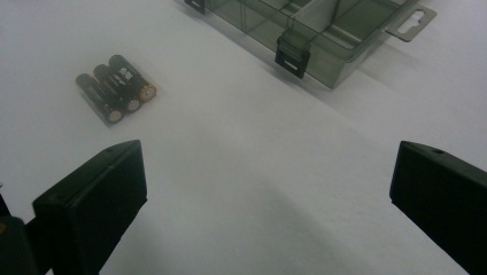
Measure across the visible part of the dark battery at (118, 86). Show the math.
Real size ~ 1.4 cm
Edge pixels: (111, 93), (125, 80)
Size in pixels = sqrt((125 - 111)**2 + (93 - 80)**2) = 19 px
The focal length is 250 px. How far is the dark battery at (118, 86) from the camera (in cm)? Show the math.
Distance from the camera = focal length * real size / size in pixels = 250 * 1.4 / 19 = 18.4 cm
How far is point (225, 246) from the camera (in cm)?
14.4
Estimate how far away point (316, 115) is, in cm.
18.5
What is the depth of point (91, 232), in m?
0.061
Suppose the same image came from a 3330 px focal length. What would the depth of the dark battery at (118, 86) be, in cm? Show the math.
Distance from the camera = focal length * real size / size in pixels = 3330 * 1.4 / 19 = 245.4 cm
